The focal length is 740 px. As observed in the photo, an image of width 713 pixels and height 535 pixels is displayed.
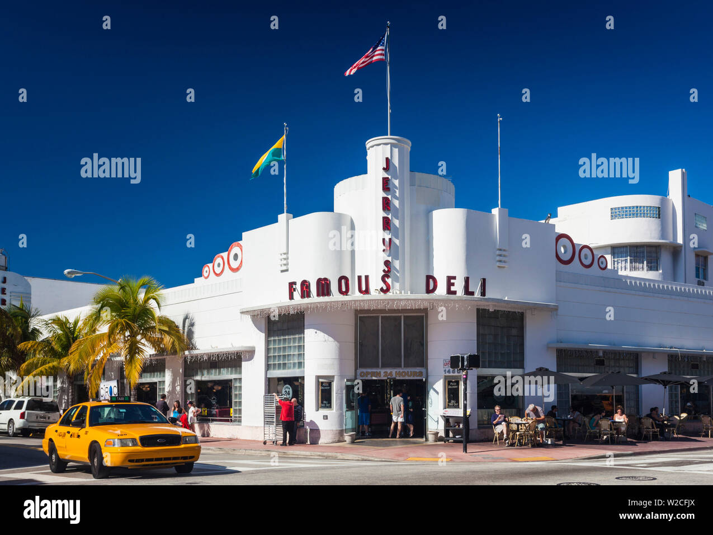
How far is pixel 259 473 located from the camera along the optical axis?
49.0ft

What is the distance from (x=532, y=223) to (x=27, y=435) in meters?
22.8

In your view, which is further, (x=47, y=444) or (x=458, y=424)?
(x=458, y=424)

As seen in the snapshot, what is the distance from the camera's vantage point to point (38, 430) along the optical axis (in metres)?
31.5

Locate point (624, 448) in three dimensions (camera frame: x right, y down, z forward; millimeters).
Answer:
(7927, 5342, 21770)

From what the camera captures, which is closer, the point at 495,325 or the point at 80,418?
the point at 80,418

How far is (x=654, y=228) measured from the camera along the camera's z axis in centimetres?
3620

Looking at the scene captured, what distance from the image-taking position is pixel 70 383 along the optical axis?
34984mm

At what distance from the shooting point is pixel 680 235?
36.5 m

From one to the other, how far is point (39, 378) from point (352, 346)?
23.1 m

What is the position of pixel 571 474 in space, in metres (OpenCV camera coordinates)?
(4.21, 4.07, 14.47)

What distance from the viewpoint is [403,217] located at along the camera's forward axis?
2432 cm

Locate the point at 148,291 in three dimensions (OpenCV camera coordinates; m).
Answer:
(-8.09, 0.92, 28.73)

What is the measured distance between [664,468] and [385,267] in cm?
1065

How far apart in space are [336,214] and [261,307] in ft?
13.3

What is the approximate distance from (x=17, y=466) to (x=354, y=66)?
16.3 meters

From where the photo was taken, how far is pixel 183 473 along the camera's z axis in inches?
577

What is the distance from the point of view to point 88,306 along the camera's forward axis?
39.7 metres

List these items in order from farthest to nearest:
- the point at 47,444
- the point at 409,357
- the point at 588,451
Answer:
the point at 409,357 → the point at 588,451 → the point at 47,444

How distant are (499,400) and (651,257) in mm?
15906

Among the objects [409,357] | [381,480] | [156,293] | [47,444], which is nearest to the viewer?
[381,480]

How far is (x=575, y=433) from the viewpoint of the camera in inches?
989
